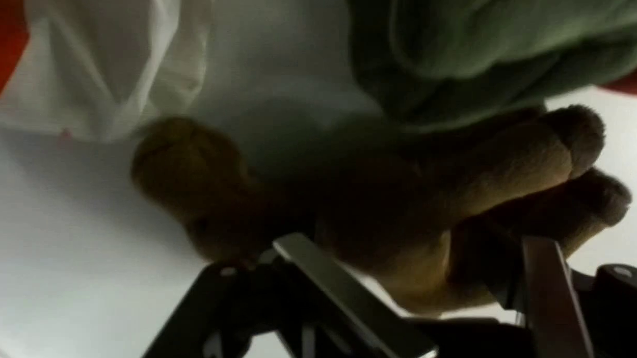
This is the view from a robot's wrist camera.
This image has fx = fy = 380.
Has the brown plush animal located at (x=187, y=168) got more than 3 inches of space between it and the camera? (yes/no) yes
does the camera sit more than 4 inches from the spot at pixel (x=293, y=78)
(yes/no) yes
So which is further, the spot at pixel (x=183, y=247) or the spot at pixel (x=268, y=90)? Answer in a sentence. Between the spot at pixel (x=183, y=247) and the spot at pixel (x=268, y=90), the one lying at greater depth is the spot at pixel (x=183, y=247).
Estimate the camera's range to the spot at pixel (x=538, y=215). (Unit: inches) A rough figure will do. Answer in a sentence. The camera's distance to the spot at pixel (x=538, y=215) comes out to 6 inches.
